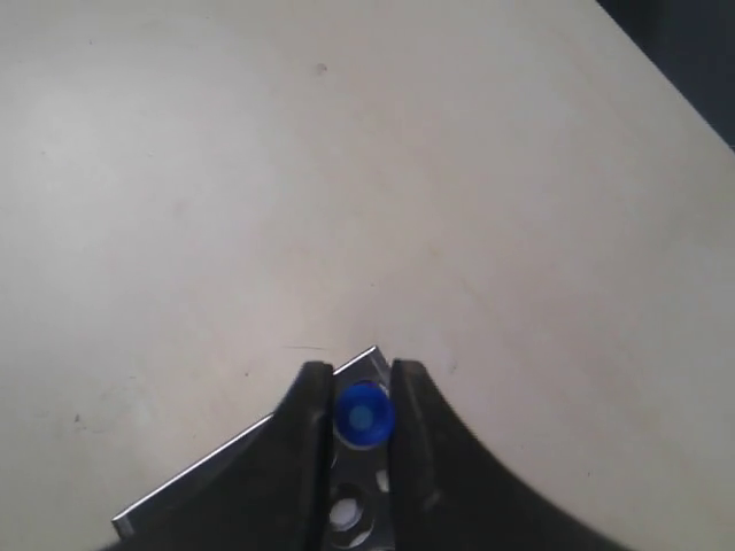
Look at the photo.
Input: Camera distance of the spot at (488,512)? Answer in a sentence.
Output: In this image, the depth of the spot at (488,512) is roughly 2.6 inches.
Input: Which lies at a shorter distance from the camera: the spot at (122,460) or the spot at (564,122)? Answer in a sentence.
Output: Depth-wise, of the spot at (122,460) and the spot at (564,122), the nearer is the spot at (122,460).
Input: Is the spot at (582,38) in front of the spot at (441,327), as seen from the camera?
Output: no
Input: depth check: the spot at (70,525) vs the spot at (121,180), which is farther
Answer in a sentence.
Output: Ranking the spot at (70,525) and the spot at (121,180) by depth, the farther comes out as the spot at (121,180).
Input: Measure the spot at (441,327) to the spot at (122,460), straight line. Answer in a sentence.
Output: The 3D distance between the spot at (441,327) and the spot at (122,460) comes to 6.8 inches.
Input: Measure how far the spot at (70,525) and the spot at (582,38) are from each other. Answer in a sentence.
Output: The real-world distance between the spot at (70,525) and the spot at (582,38) is approximately 16.0 inches.
